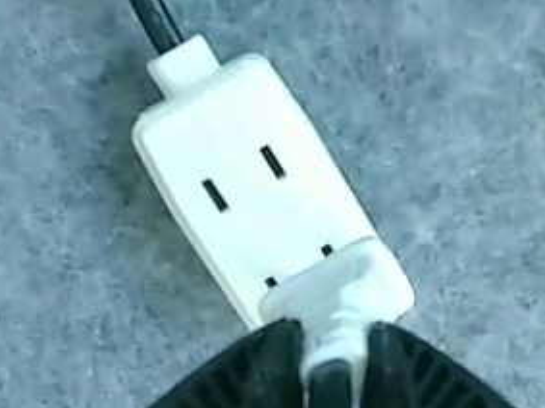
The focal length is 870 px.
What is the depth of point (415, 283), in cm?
18.2
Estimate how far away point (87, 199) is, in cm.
17.2
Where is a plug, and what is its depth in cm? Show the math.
Position in the image: (249, 181)
Endpoints: (174, 215), (312, 123)
Apparent span = sqrt((312 - 174)^2 + (215 - 123)^2) = 166 px
Real span ≈ 3.0 cm
Distance from the camera = focal length * real span / apparent span = 870 * 3.0 / 166 = 15.7 cm
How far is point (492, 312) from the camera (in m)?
0.185
